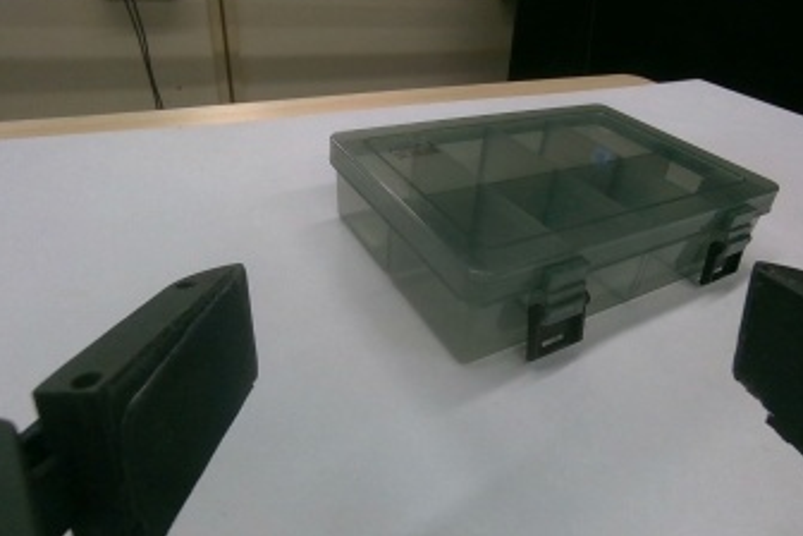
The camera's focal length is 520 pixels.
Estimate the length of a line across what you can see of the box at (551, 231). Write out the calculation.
Actual size: about 20.5 cm
Edge pixels: (370, 252), (769, 208)
Size in pixels = sqrt((769 - 370)^2 + (252 - 208)^2) = 401 px
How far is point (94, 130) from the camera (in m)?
0.395
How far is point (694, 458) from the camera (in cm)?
17.8
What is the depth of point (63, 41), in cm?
114.8
